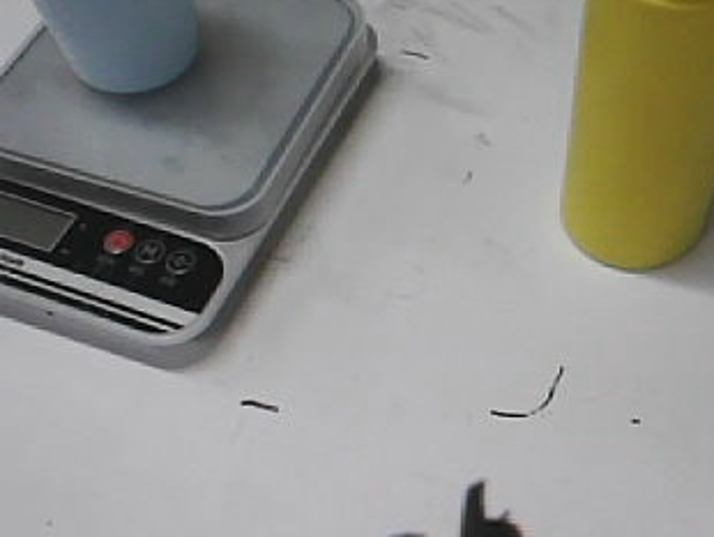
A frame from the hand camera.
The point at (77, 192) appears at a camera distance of 0.495 metres.
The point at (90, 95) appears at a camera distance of 0.515 metres.
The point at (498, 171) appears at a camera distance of 0.524 metres.
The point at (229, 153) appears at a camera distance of 0.489 metres.
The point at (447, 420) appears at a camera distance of 0.445 metres.
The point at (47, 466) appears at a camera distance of 0.443 metres.
